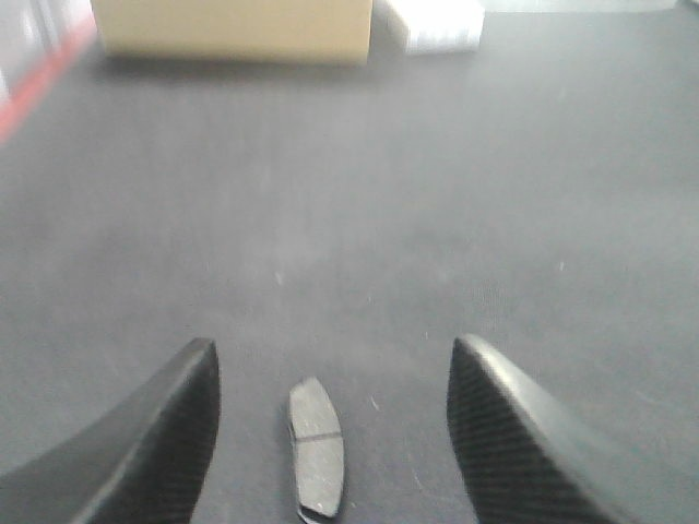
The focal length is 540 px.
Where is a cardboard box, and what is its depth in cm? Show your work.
Location: (248, 30)
Edges: (101, 31), (369, 31)
Span in the image = 369 - 101 = 268 px
Physical span ≈ 44.9 cm
Distance = focal length · physical span / span in the image = 540 · 44.9 / 268 = 90.5 cm
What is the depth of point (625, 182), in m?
0.659
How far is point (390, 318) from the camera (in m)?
0.474
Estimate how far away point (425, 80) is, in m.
0.890
